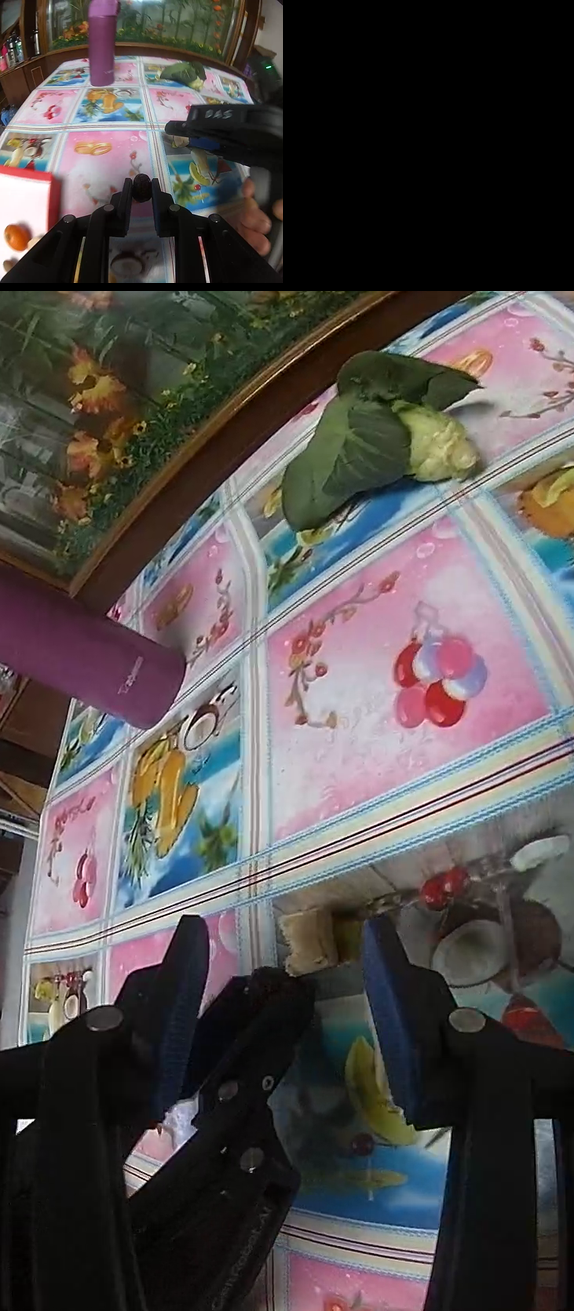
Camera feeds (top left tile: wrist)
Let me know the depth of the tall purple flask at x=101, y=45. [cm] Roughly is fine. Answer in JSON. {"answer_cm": 22}
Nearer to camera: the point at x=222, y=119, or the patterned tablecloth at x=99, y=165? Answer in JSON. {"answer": "point at x=222, y=119"}
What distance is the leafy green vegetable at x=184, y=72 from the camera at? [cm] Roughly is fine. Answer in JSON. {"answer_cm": 33}
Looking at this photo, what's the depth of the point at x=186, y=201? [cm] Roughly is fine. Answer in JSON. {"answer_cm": 14}
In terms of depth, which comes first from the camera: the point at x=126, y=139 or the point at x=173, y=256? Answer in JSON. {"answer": "point at x=173, y=256"}
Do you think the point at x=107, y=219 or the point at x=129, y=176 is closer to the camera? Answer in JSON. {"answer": "point at x=107, y=219"}
